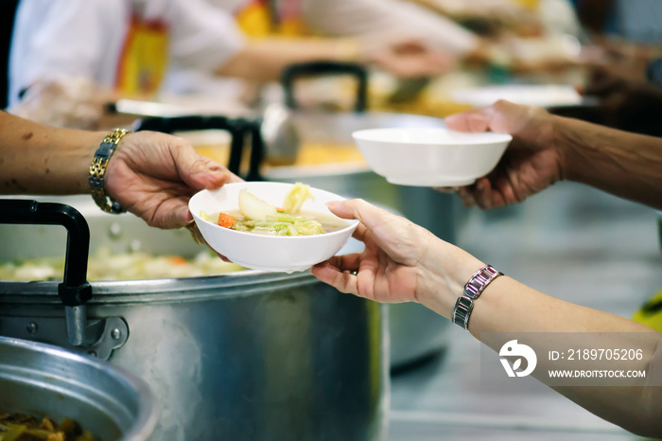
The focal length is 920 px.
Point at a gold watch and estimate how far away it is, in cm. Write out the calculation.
Pixel: (101, 171)
Edge pixels: (102, 209), (111, 131)
Size in the image = √((111 − 102)² + (209 − 131)²) = 79 px
Real size ≈ 7.6 cm
Distance from the camera = focal length × real size / size in the image = 920 × 7.6 / 79 = 88.5 cm
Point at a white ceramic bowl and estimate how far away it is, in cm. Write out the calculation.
Pixel: (268, 244)
Edge pixels: (190, 210), (343, 244)
Size in the image = √((343 − 190)² + (244 − 210)²) = 157 px
Real size ≈ 12.4 cm
Distance from the camera = focal length × real size / size in the image = 920 × 12.4 / 157 = 72.7 cm
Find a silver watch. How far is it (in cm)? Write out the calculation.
Pixel: (472, 294)
Edge pixels: (455, 323), (491, 265)
Size in the image = √((491 − 455)² + (323 − 265)²) = 68 px
Real size ≈ 5.8 cm
Distance from the camera = focal length × real size / size in the image = 920 × 5.8 / 68 = 78.5 cm
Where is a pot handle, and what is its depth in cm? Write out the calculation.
Pixel: (213, 124)
Edge pixels: (137, 121), (262, 151)
Size in the image = √((262 − 137)² + (151 − 121)²) = 129 px
Real size ≈ 14.6 cm
Distance from the camera = focal length × real size / size in the image = 920 × 14.6 / 129 = 104.1 cm
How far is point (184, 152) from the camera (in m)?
0.832
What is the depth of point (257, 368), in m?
0.822
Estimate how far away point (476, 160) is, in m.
0.880
